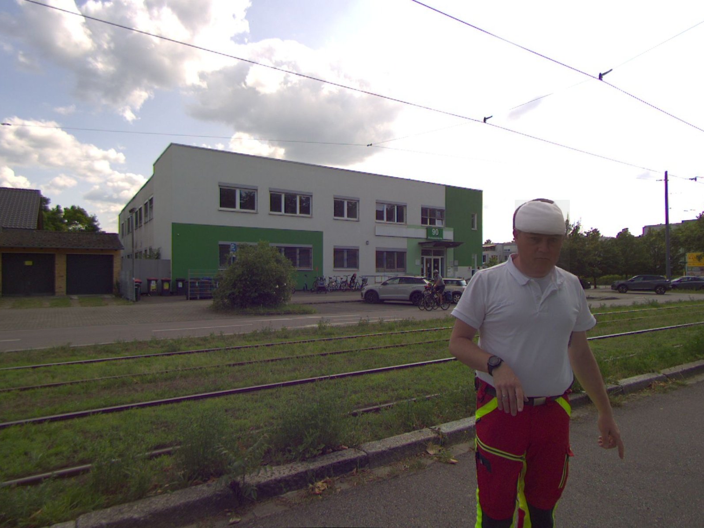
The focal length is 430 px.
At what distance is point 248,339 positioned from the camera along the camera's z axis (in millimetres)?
9076

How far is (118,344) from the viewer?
813cm

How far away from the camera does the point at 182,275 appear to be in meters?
26.6

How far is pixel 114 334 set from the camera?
1023 cm

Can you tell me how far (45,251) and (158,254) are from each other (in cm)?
731

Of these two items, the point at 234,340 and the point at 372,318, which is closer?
the point at 234,340

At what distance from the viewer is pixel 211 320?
44.5 ft

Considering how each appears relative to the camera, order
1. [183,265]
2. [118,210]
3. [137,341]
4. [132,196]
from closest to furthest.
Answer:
1. [137,341]
2. [183,265]
3. [132,196]
4. [118,210]

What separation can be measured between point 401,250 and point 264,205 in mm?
13034

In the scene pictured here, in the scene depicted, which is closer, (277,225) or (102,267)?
(102,267)

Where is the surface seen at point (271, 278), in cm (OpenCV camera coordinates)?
(-336, 58, 1797)

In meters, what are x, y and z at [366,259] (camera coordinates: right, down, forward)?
(1.16, -0.32, 35.50)

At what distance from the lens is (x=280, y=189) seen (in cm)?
3132

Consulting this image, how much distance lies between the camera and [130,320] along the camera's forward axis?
567 inches

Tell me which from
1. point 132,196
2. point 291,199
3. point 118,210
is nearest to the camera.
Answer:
point 291,199

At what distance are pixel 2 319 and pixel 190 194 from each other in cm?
1511

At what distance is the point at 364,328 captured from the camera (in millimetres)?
10654

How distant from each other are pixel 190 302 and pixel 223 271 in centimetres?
302

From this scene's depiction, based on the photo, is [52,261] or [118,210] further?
[118,210]

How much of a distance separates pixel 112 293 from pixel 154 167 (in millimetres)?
11104

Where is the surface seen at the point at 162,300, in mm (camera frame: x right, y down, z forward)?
(-9474, 1769, 21276)

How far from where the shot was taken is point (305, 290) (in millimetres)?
29170

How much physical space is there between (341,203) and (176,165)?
12.6 m
